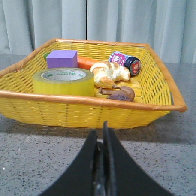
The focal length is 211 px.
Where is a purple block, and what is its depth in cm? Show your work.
Location: (61, 59)
Endpoints: (46, 59), (77, 58)
Size in pixels = sqrt((77 - 46)^2 + (59 - 58)^2) = 31 px
Actual size ≈ 7.4 cm
Depth = focal length * actual size / size in pixels = 211 * 7.4 / 31 = 50.4 cm
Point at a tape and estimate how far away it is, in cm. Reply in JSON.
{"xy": [63, 81], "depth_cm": 34.5}
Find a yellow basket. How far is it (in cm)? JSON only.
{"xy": [78, 111], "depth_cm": 28.5}
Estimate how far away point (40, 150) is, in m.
0.271
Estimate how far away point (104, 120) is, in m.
0.300
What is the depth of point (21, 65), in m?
0.435
